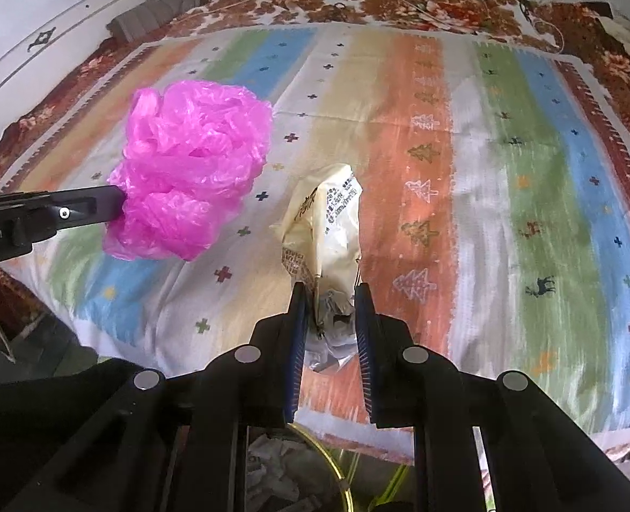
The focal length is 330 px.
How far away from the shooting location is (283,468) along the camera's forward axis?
42.9cm

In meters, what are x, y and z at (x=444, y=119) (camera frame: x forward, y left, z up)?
(0.454, -0.202, 0.209)

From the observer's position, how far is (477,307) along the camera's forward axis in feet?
0.98

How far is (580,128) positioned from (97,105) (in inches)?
42.73

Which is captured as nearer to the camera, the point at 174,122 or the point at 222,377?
the point at 222,377

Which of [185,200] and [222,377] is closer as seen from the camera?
[222,377]

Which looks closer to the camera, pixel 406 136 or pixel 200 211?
pixel 200 211

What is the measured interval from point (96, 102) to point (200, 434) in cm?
93.4

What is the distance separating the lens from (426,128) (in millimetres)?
446

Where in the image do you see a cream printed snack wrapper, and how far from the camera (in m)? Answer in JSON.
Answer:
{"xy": [328, 223], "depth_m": 0.124}

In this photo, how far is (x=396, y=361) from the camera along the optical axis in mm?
80

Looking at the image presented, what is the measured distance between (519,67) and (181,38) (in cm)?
97.9

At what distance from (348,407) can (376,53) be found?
0.65m

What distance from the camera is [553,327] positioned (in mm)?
267

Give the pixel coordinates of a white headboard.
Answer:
(38,46)

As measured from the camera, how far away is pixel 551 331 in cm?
26.5

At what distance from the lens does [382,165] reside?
41.4 centimetres

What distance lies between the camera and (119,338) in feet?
1.10

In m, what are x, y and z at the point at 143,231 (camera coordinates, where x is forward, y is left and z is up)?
(0.149, 0.086, 0.010)
